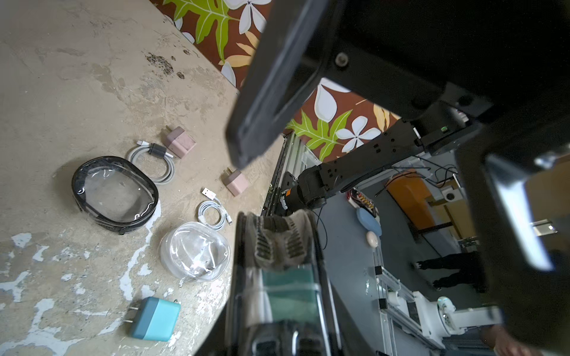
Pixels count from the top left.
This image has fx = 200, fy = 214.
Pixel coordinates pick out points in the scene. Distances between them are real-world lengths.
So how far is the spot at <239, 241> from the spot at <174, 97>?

47.8 cm.

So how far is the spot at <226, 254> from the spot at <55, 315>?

20.2 cm.

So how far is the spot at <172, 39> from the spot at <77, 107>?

31.6 cm.

